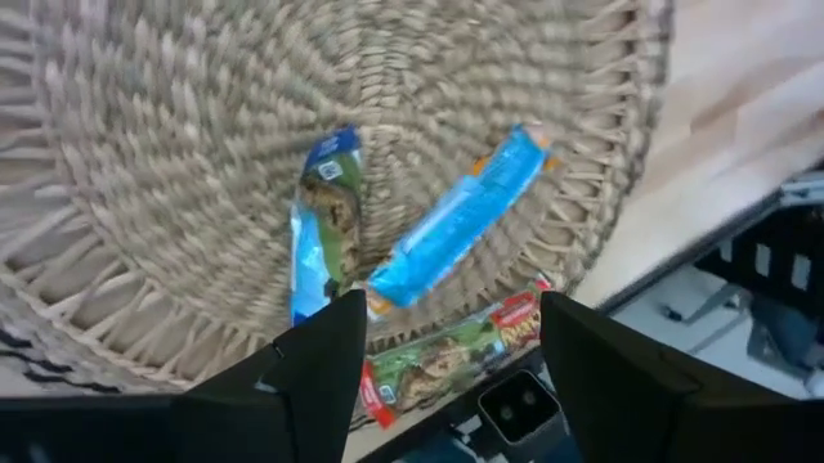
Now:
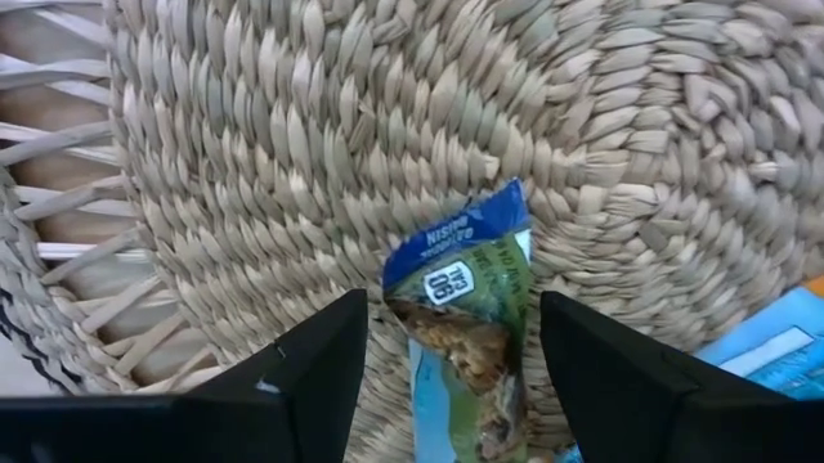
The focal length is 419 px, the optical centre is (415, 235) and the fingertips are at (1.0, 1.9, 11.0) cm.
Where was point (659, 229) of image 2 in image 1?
[402, 148]
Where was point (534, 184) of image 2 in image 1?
[336, 126]
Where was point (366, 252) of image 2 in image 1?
[241, 174]
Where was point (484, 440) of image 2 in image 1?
[346, 260]
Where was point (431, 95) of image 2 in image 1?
[274, 76]
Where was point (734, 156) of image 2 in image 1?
[427, 109]
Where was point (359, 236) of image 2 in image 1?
[235, 163]
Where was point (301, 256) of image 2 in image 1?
[195, 179]
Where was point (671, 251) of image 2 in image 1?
[409, 160]
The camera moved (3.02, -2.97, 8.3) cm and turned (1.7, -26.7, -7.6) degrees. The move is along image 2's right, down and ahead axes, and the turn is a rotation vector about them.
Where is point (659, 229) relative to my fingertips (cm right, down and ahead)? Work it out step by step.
In image 1: (402, 148)
Lens distortion: small
Corrected for the turn = (402, 148) rotated by (-1.7, 26.7, 7.6) degrees = (621, 165)
Disparity in y = 165 - 229 = -64 px
Pixels from centre = 165 - 235 = -70 px
Depth = (focal length · move down - pixels from centre · move ahead) / disparity = (419 · (-2.97) - (-70) · 8.3) / (-64) = (-1244.43 - (-581)) / (-64) = -663.43 / (-64) = 10.4 cm
Right of the camera = (x - centre x) · depth / focal length = (659 - 415) · 10.4 / 419 = 6.1 cm
Down from the camera = (y - centre y) · depth / focal length = (229 - 235) · 10.4 / 419 = -0.1 cm
Offset = (right, down, depth) - fingertips = (6.1, -0.1, 10.4) - (1.0, 1.9, 11.0) = (5.1, -2.0, -0.6) cm
If I closed now, would that point be between the fingertips? no
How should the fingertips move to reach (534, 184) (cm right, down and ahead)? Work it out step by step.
In image 1: (336, 126)
Lens distortion: small
Corrected for the turn = (336, 126) rotated by (-1.7, 26.7, 7.6) degrees = (550, 140)
Disparity in y = 140 - 184 = -44 px
Pixels from centre = 140 - 235 = -95 px
Depth = (focal length · move down - pixels from centre · move ahead) / disparity = (419 · (-2.97) - (-95) · 8.3) / (-44) = (-1244.43 - (-788.5)) / (-44) = -455.93 / (-44) = 10.4 cm
Right of the camera = (x - centre x) · depth / focal length = (534 - 415) · 10.4 / 419 = 3.0 cm
Down from the camera = (y - centre y) · depth / focal length = (184 - 235) · 10.4 / 419 = -1.3 cm
Offset = (right, down, depth) - fingertips = (3.0, -1.3, 10.4) - (1.0, 1.9, 11.0) = (2.0, -3.2, -0.6) cm
If I closed now, would that point be between the fingertips? no
